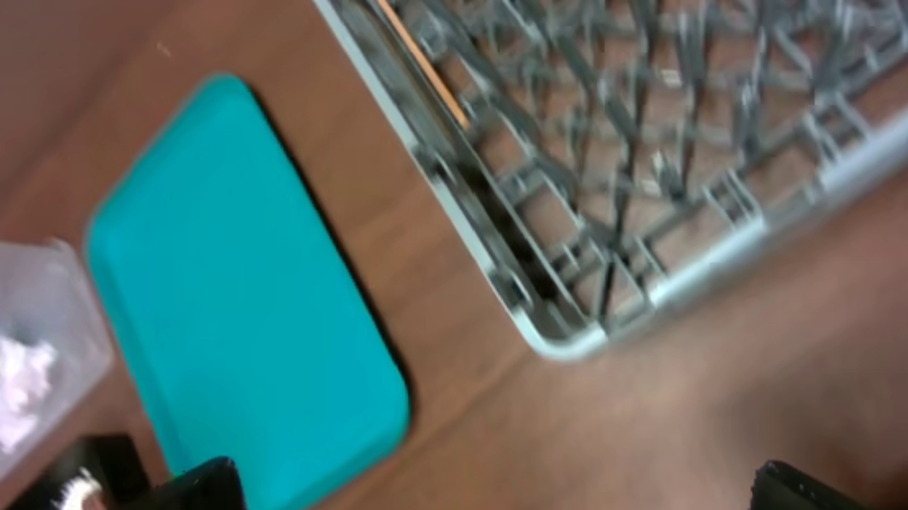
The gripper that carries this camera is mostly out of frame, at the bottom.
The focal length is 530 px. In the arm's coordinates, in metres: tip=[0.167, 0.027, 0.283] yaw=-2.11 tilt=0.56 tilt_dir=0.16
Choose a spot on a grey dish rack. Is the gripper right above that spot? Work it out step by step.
Grey dish rack: at (640, 133)
Spot straight below the gripper: (657, 341)
Offset right in the picture ≈ -0.012 m
Offset up in the picture ≈ 0.144 m
Picture right, in the arm's axes = (cos(yaw), sin(yaw)) = (cos(-2.11), sin(-2.11)) = (-0.513, -0.858)
Picture up, in the arm's axes = (-sin(yaw), cos(yaw)) = (0.858, -0.513)
Move = offset right * picture right + offset up * picture up = -0.012 * (-0.513, -0.858) + 0.144 * (0.858, -0.513) = (0.130, -0.064) m
Goal = tip + move = (0.167, 0.027) + (0.130, -0.064) = (0.297, -0.037) m
Length of the move = sqrt(0.130^2 + (-0.064)^2) = 0.145 m
Lined up (within 0.02 m)? 0.145 >= 0.02, so no
